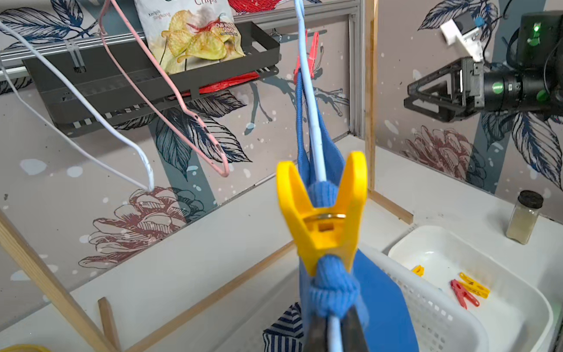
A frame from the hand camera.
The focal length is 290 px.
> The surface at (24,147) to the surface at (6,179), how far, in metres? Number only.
0.060
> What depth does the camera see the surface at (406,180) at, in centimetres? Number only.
79.9
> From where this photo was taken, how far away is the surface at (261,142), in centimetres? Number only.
91.6
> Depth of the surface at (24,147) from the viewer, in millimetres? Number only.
597
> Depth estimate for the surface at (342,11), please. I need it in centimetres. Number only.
82.3
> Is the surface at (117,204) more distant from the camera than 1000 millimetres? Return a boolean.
false
